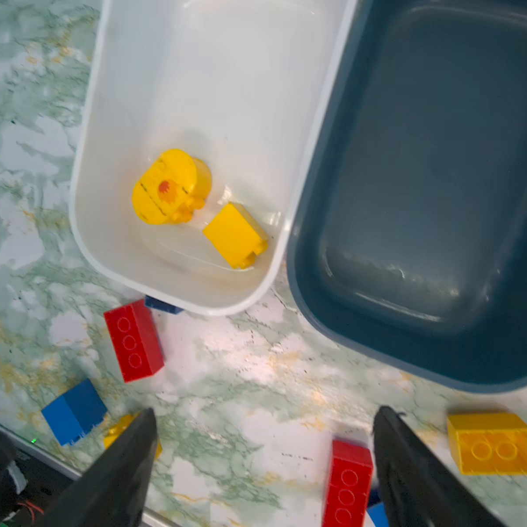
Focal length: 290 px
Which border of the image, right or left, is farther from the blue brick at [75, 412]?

right

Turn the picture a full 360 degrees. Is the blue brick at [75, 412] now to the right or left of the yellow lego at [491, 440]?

left

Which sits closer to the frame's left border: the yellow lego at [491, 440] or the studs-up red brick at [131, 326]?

the studs-up red brick

